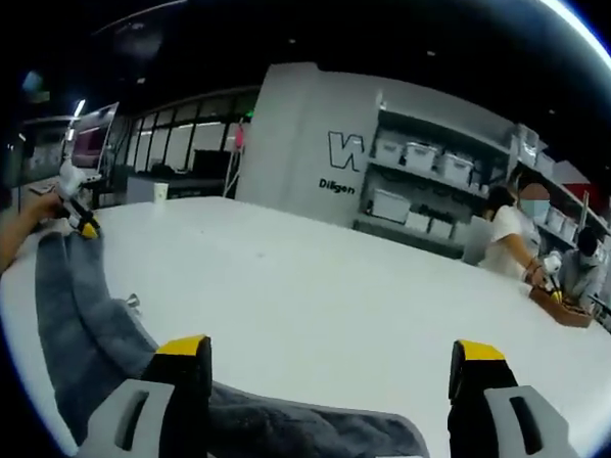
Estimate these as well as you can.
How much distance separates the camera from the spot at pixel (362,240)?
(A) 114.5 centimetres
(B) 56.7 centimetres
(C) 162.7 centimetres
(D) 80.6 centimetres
(D)
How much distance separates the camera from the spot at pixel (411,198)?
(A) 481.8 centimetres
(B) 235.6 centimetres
(B)
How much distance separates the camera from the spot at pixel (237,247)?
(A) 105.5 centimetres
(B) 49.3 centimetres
(B)
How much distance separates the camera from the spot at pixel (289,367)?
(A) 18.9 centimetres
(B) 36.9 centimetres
(A)
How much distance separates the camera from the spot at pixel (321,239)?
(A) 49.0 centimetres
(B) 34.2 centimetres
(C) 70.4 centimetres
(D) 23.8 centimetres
(C)
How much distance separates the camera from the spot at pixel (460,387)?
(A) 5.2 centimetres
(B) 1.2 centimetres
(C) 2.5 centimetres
(A)
